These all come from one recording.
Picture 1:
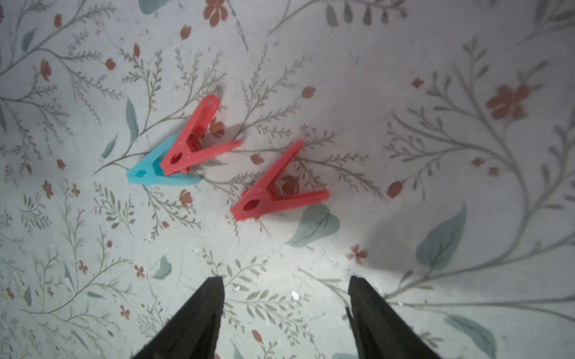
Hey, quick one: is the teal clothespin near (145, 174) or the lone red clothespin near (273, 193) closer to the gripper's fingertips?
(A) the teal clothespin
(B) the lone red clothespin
B

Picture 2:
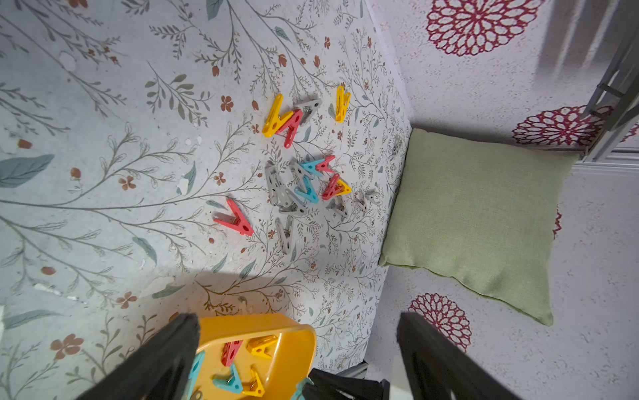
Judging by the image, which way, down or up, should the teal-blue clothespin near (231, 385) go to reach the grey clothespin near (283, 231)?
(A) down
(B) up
B

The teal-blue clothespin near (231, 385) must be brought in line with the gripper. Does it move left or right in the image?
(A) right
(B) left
A

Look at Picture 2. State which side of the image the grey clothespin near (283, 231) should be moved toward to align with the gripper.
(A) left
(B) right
B

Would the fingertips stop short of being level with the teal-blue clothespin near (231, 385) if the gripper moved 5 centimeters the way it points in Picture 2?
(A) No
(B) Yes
B

